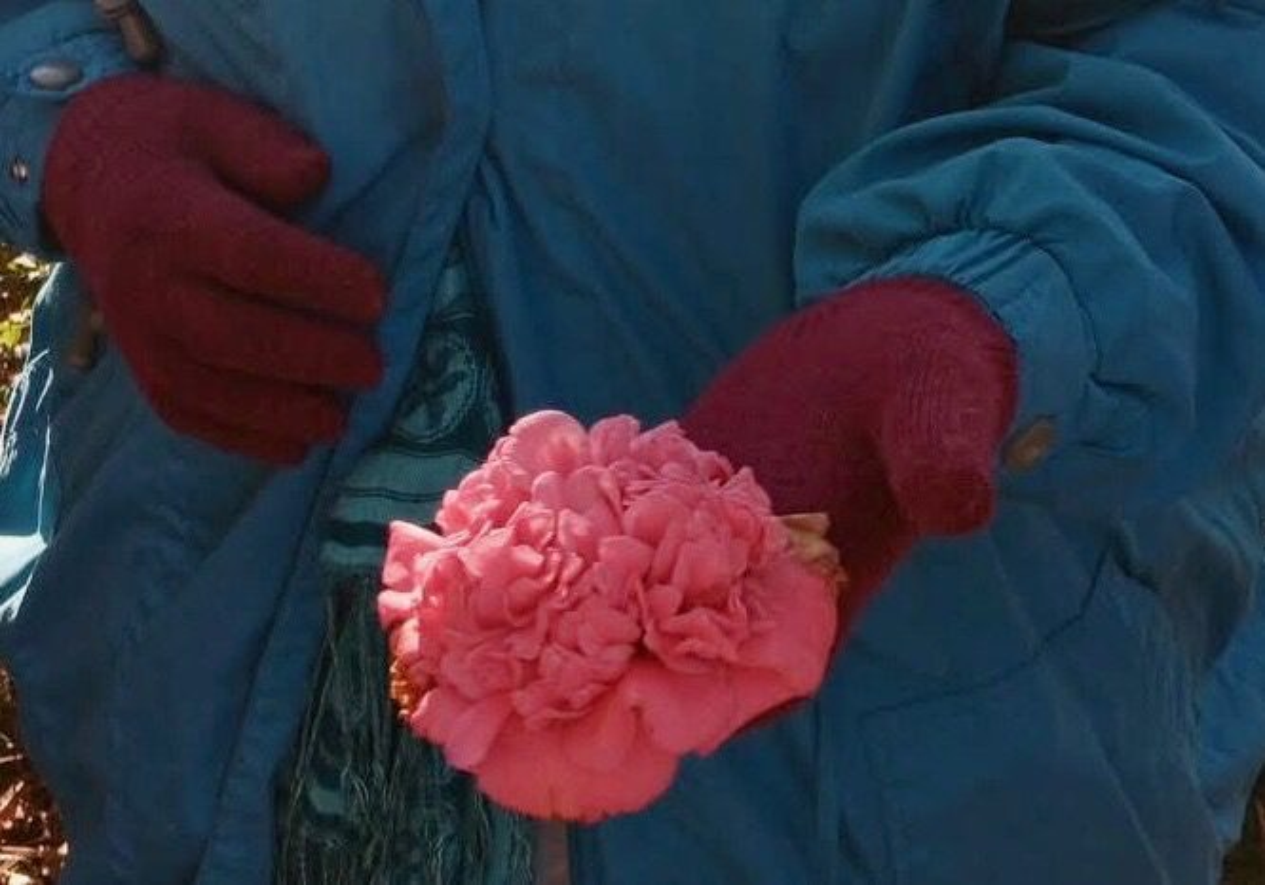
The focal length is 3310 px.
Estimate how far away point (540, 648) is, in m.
0.922
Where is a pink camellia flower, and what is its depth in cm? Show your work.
Location: (603, 614)
Opposite edges: (394, 667), (827, 557)
Span in pixels = √((827 − 394)² + (667 − 557)²) = 447 px
Physical span ≈ 12.6 cm
Depth = focal length × physical span / span in pixels = 3310 × 12.6 / 447 = 93.3 cm
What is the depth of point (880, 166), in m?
1.078
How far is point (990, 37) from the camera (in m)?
1.113
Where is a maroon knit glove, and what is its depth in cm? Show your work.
Location: (211, 263)
Opposite edges: (97, 84), (325, 437)
Span in pixels = √((325 − 97)² + (437 − 84)²) = 420 px
Physical span ≈ 14.8 cm
Depth = focal length × physical span / span in pixels = 3310 × 14.8 / 420 = 116.6 cm
